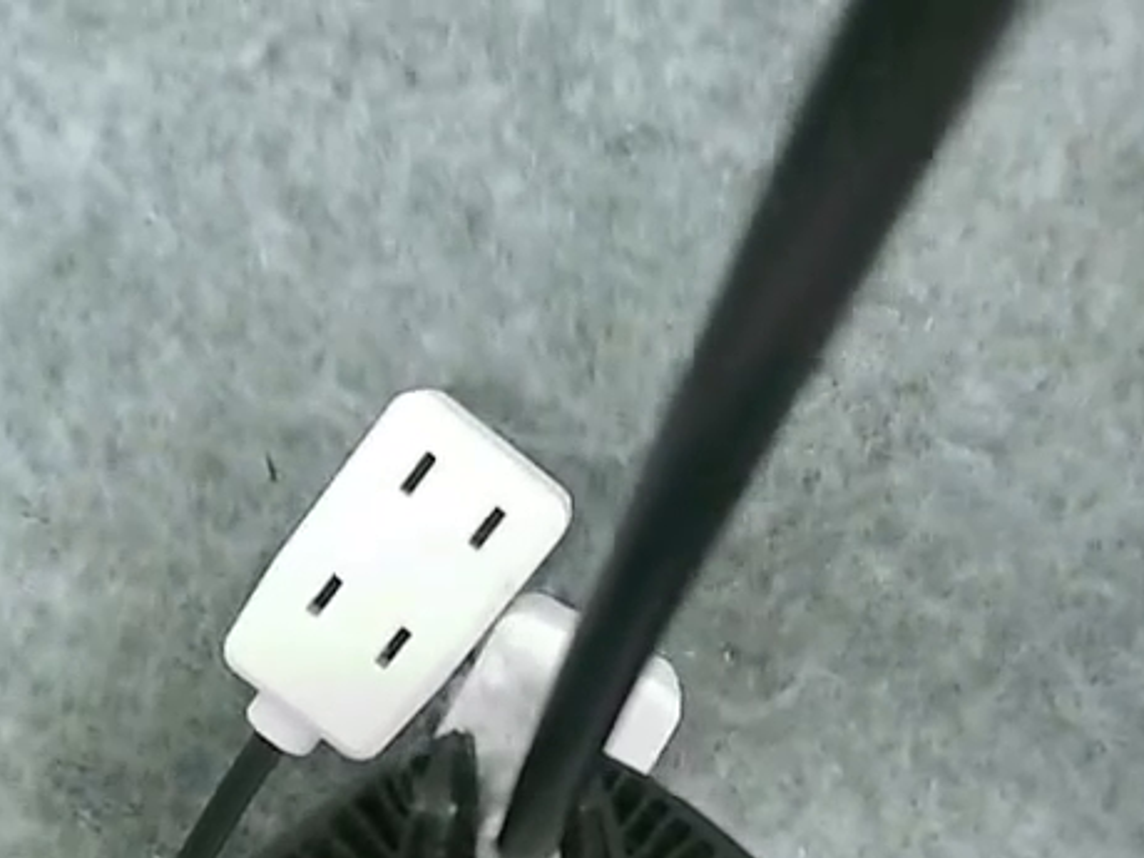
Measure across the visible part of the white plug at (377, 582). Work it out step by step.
Real size ≈ 2.9 cm
Edge pixels: (301, 525), (468, 650)
Size in the image = √((468 − 301)² + (650 − 525)²) = 209 px
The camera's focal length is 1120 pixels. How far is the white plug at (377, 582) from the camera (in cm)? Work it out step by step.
Depth = focal length × real size / size in the image = 1120 × 2.9 / 209 = 15.5 cm
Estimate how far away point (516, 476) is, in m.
0.156
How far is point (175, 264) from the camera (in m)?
0.165
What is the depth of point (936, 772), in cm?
18.2
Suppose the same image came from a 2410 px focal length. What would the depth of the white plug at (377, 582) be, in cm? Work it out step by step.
Depth = focal length × real size / size in the image = 2410 × 2.9 / 209 = 33.4 cm
